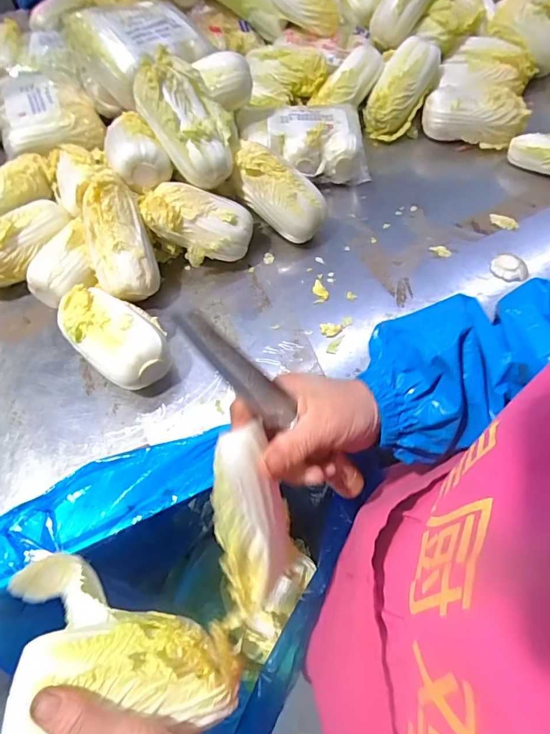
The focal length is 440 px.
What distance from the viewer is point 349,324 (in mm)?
562

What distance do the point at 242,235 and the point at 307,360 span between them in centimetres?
18.5

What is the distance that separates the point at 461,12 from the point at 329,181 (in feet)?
1.375

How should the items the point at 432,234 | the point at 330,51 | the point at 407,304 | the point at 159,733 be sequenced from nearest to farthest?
the point at 159,733 → the point at 407,304 → the point at 432,234 → the point at 330,51

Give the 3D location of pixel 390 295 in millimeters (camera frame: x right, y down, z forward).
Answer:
(154, -94, 587)

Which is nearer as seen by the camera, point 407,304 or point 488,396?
point 488,396

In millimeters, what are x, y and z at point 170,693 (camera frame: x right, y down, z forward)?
(-69, 217, 293)

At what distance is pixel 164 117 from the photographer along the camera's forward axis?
1.710 feet

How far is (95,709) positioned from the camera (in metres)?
0.267

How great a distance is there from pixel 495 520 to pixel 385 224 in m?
0.557

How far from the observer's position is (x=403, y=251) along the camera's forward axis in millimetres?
629

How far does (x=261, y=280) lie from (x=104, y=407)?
260mm

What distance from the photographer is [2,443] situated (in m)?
0.491

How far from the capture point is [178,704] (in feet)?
0.960

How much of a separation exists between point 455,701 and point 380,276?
0.518m

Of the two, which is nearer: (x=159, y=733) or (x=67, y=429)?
(x=159, y=733)

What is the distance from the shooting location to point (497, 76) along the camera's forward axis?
720 mm

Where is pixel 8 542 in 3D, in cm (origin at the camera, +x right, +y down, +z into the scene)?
(-26.0, 17.2, 43.5)

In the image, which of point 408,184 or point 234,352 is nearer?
point 234,352

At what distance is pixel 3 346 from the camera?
21.69 inches

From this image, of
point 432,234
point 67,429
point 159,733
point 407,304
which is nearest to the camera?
point 159,733

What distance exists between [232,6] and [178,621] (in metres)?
0.948

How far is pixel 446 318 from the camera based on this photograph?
0.333 metres
